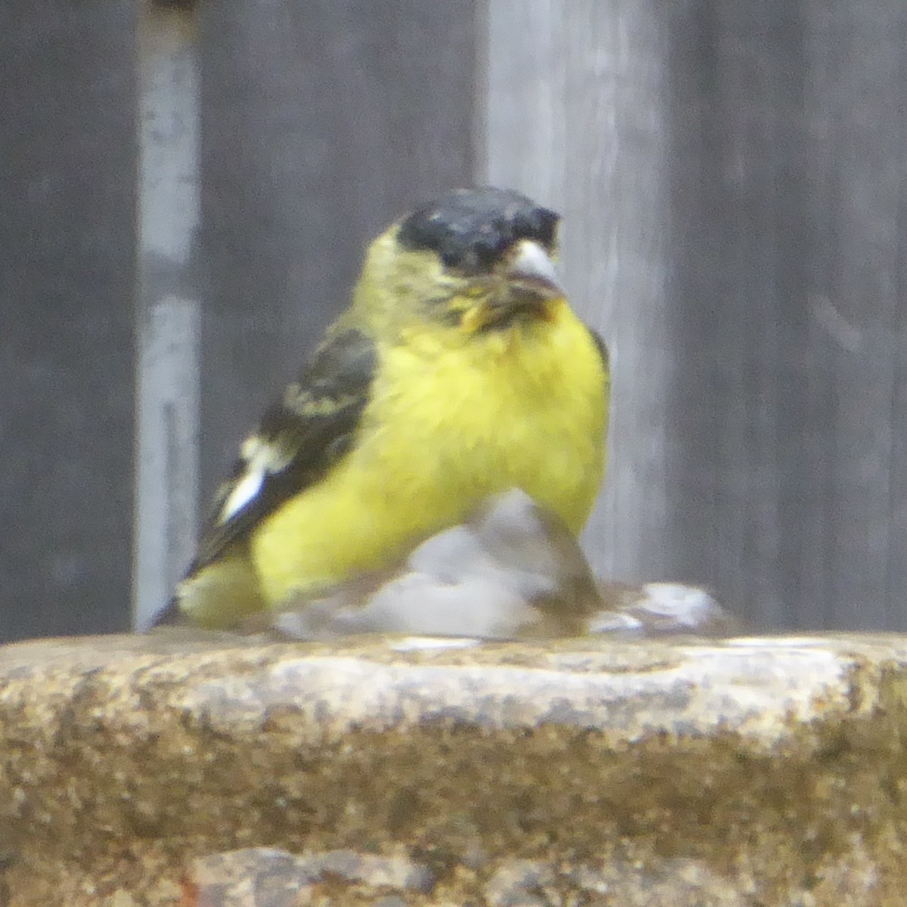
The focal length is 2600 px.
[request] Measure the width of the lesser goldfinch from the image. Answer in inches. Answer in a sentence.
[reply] The lesser goldfinch has a width of 1.8 inches.
